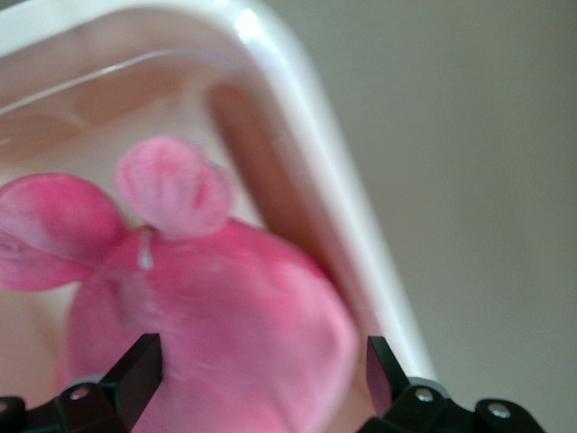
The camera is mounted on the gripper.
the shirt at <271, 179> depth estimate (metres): no shirt in this image
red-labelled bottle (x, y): not visible
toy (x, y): <225, 307>
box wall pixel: <306, 135>
